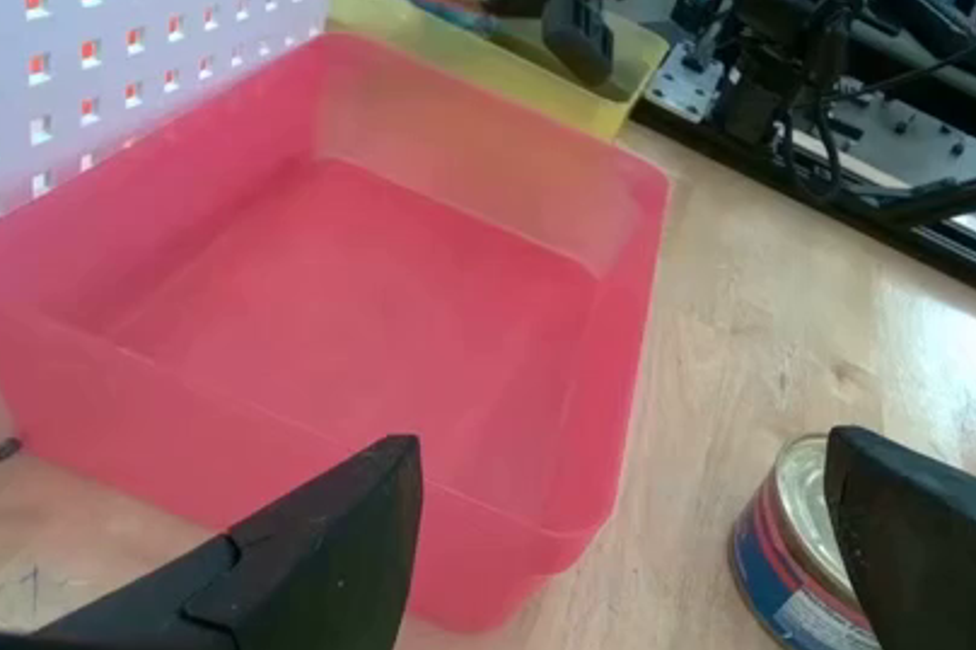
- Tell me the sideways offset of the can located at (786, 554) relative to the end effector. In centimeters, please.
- 7.2 centimeters to the right.
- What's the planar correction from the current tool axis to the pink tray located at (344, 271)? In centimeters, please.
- 10.4 centimeters to the left; 4.5 centimeters down.
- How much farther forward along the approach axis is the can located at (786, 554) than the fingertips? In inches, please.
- 5.2 inches.
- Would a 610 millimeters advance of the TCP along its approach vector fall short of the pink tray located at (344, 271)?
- No.
